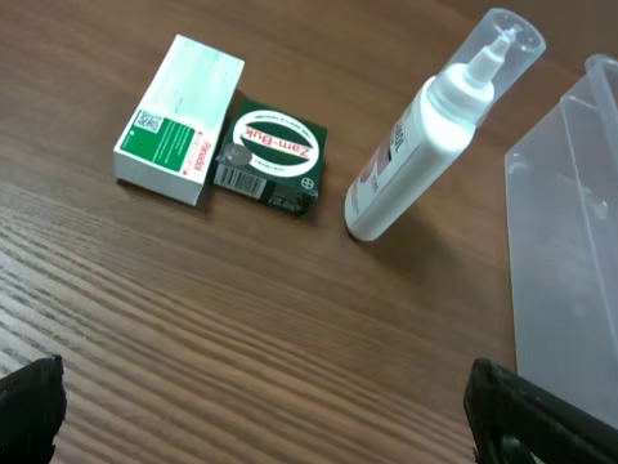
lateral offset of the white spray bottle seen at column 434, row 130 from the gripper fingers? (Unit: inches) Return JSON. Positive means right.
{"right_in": 3.2}
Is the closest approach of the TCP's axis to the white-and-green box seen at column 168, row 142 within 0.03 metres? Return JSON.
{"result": false}
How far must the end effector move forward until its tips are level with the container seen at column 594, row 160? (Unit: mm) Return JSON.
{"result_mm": 182}
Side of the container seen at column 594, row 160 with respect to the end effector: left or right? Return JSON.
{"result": "right"}
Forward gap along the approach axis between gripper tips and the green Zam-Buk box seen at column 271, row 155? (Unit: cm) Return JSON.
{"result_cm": 18.1}
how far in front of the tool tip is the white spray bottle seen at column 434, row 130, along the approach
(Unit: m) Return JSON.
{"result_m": 0.130}
